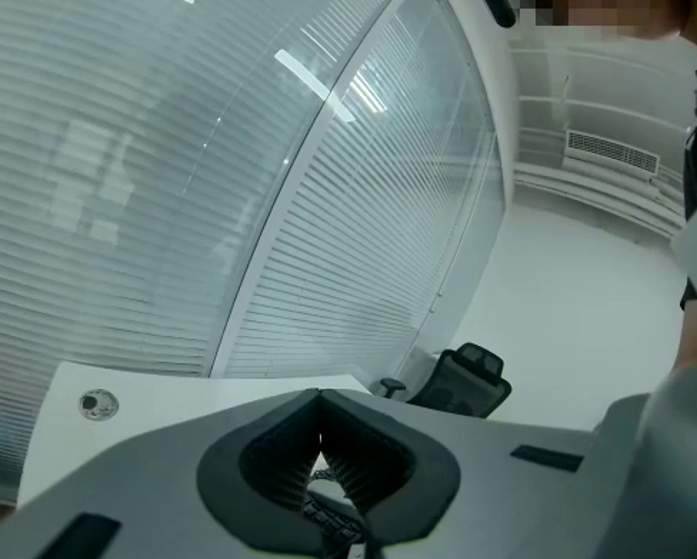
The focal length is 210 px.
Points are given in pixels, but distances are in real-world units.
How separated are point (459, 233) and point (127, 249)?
1322mm

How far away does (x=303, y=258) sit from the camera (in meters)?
0.49

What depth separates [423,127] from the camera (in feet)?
2.09

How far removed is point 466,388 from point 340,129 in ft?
4.80

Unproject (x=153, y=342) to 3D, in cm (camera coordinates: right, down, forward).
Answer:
(-36.4, 11.9, 29.9)

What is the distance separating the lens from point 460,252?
123.4cm

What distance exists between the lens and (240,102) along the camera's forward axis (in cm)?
27.8

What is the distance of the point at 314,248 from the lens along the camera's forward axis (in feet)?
1.64

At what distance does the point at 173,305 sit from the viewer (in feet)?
1.03

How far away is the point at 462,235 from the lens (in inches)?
45.99

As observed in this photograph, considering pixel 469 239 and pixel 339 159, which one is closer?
pixel 339 159

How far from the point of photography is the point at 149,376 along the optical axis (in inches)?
11.05

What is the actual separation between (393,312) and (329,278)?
0.43 m

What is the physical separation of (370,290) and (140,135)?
69.5cm

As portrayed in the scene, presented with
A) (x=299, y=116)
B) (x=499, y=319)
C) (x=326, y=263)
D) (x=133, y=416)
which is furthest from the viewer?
(x=499, y=319)

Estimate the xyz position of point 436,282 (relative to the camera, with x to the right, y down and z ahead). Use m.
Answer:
(0.464, 0.013, 1.121)

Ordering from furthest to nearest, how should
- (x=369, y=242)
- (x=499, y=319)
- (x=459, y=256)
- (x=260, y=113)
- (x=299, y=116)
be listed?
1. (x=499, y=319)
2. (x=459, y=256)
3. (x=369, y=242)
4. (x=299, y=116)
5. (x=260, y=113)

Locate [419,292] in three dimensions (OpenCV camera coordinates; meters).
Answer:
(0.332, 0.059, 1.003)

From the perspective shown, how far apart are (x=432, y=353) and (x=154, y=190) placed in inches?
71.06

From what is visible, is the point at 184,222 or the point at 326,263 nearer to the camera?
the point at 184,222

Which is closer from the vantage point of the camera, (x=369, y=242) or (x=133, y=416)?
(x=133, y=416)

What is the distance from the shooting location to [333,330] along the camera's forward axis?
66.3 centimetres

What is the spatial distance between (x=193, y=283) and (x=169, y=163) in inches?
8.27
